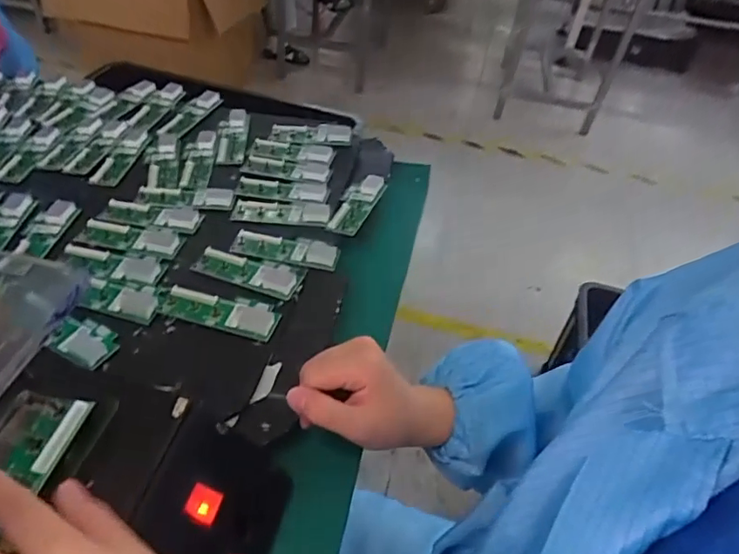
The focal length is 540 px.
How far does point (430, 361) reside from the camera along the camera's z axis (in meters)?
1.406

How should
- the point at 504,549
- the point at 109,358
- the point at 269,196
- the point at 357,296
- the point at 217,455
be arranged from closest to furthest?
the point at 504,549
the point at 217,455
the point at 109,358
the point at 357,296
the point at 269,196

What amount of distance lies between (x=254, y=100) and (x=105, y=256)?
2.335ft

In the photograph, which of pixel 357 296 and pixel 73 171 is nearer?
pixel 357 296

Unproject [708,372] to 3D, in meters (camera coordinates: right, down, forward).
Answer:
(0.131, 0.037, 0.215)

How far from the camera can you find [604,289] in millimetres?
1213

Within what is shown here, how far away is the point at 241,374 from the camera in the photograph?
417 mm

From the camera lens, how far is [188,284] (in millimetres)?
468

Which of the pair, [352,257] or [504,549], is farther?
[352,257]

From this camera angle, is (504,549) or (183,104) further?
(183,104)

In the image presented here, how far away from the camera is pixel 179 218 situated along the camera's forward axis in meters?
0.524

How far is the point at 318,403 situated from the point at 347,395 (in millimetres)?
26

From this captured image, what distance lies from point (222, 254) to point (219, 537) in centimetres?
25.0

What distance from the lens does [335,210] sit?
54.9cm

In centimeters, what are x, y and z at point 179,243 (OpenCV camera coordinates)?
(-18.1, -3.2, 50.4)

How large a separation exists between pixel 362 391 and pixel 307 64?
2572 millimetres

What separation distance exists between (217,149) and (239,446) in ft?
1.230

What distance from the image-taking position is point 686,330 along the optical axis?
238mm

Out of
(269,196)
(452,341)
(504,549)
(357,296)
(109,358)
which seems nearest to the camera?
(504,549)

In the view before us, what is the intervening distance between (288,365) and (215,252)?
0.144 m

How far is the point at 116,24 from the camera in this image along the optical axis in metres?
2.464

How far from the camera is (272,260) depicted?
0.494 m

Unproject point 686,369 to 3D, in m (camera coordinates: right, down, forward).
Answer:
(0.127, 0.037, 0.222)
